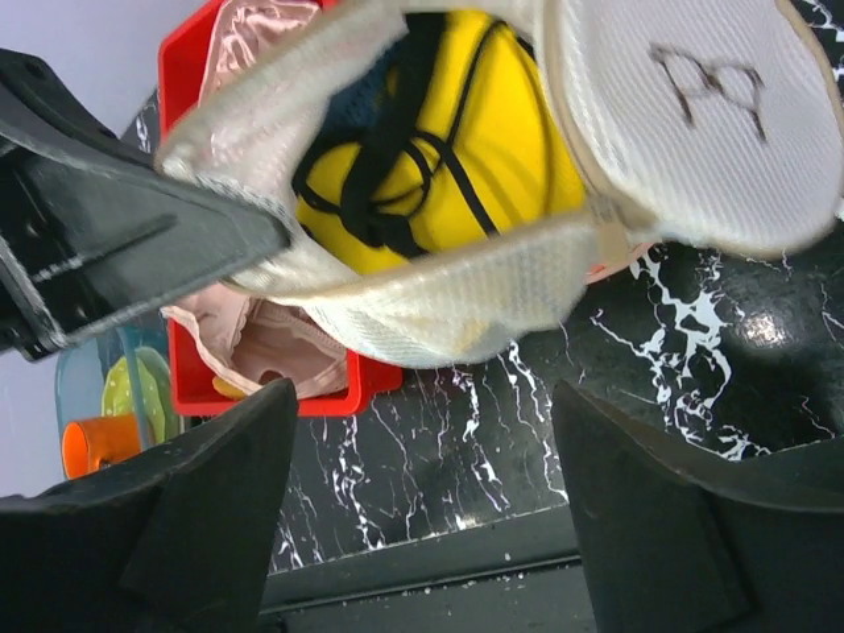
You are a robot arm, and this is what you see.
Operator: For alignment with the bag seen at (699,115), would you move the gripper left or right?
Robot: Right.
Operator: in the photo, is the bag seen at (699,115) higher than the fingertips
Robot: Yes.
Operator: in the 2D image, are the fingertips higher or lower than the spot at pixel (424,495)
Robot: Higher.
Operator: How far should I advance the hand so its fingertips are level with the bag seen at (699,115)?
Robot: About 9 cm.
